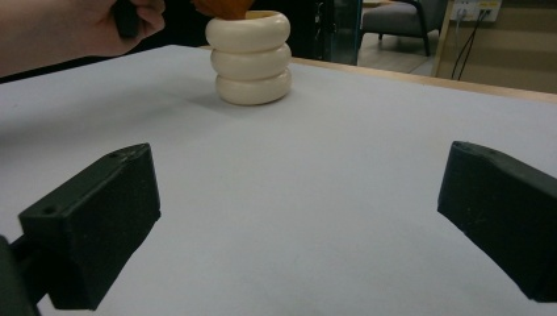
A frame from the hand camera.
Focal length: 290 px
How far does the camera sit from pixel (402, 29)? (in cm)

Roughly 293.4 centimeters from the viewpoint.

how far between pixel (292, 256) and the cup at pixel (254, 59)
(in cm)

Around 23.8 centimeters.

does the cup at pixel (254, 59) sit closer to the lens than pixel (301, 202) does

Nope.

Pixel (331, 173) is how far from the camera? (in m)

Looks like 0.236 meters.

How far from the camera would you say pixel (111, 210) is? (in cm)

Roughly 6.7 centimeters from the viewpoint.

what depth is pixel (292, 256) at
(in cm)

Depth: 17.1 centimeters.

